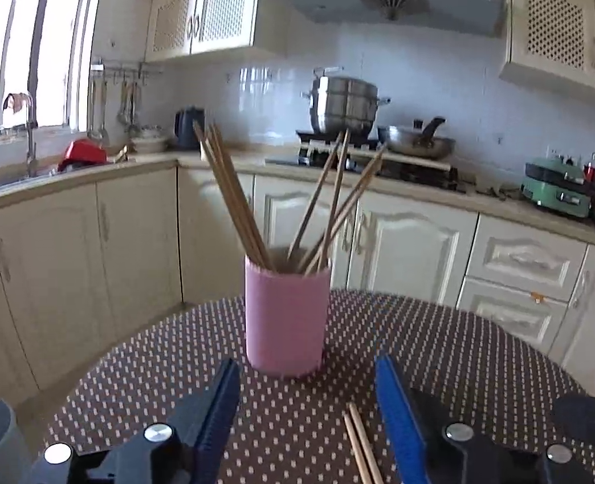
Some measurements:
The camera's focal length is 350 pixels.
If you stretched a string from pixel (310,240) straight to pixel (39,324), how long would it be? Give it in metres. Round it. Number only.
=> 1.01
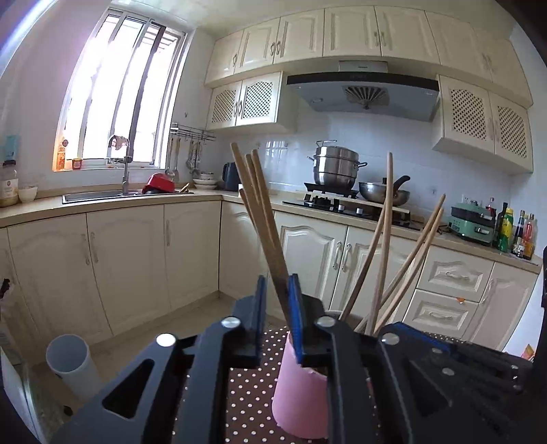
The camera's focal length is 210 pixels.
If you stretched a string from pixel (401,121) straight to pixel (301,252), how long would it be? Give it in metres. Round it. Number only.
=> 1.15
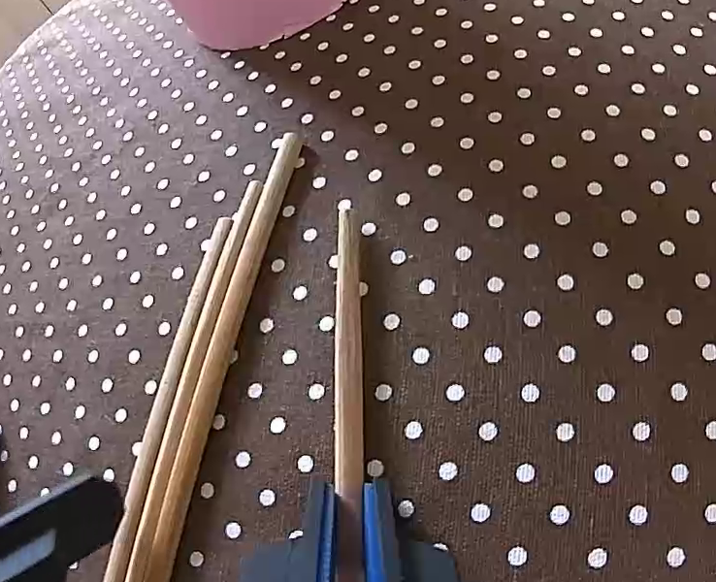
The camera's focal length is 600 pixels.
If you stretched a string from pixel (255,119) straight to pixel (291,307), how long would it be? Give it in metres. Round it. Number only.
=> 0.07
